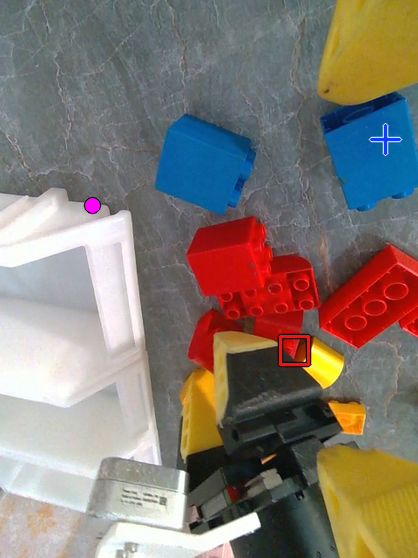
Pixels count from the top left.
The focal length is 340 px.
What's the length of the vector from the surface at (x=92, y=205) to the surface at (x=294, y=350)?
They're about 0.169 meters apart.

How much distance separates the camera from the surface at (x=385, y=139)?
Roughly 0.139 meters.

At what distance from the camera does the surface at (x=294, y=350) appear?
About 0.239 meters.

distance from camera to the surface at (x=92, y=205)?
It's 0.222 meters away.

